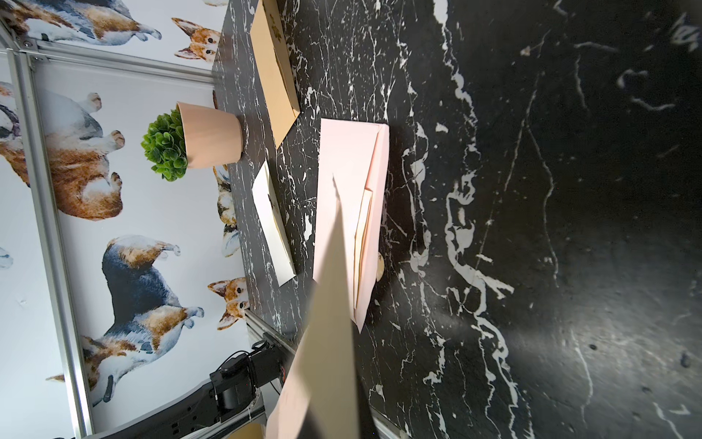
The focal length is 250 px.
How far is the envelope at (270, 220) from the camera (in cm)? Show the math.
True size ≈ 21.6 cm
Opposite edges: (258, 173), (287, 281)
Size in the image = √((287 − 258)² + (281 − 173)²) = 112 px
Distance from the camera = focal length × true size ÷ size in the image = 250 × 21.6 ÷ 112 = 48.2 cm
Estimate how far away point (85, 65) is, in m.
0.64
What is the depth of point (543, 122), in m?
0.14
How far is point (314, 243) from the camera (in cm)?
37.3
